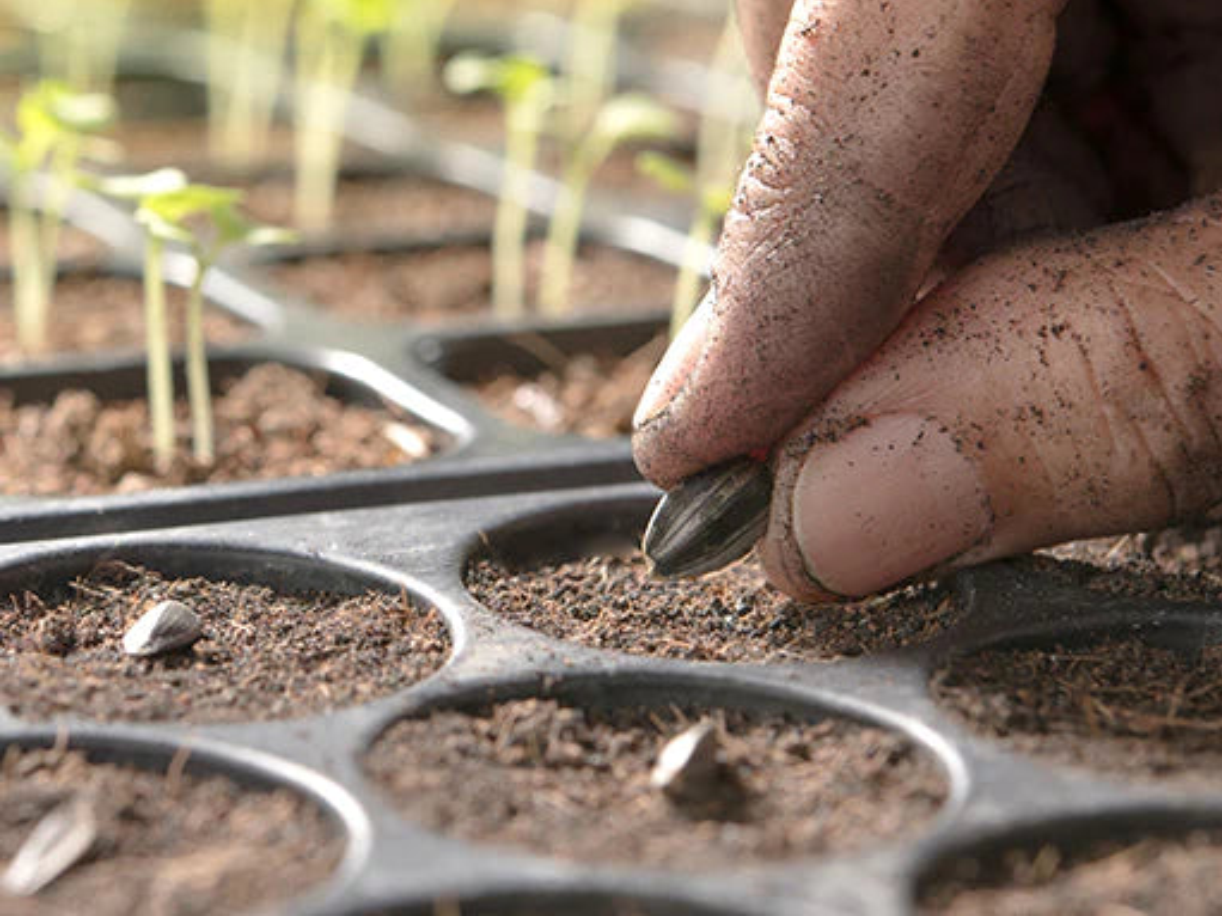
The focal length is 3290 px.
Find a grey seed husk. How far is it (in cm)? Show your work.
Location: (709, 520)
Edges: (651, 563), (768, 474)
Size in pixels = √((768 − 651)² + (563 − 474)²) = 147 px
Physical size ≈ 1.1 cm
Distance from the camera = focal length × physical size / size in pixels = 3290 × 1.1 / 147 = 24.6 cm
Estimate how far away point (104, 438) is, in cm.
30.8
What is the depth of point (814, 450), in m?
0.240
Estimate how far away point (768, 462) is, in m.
0.247
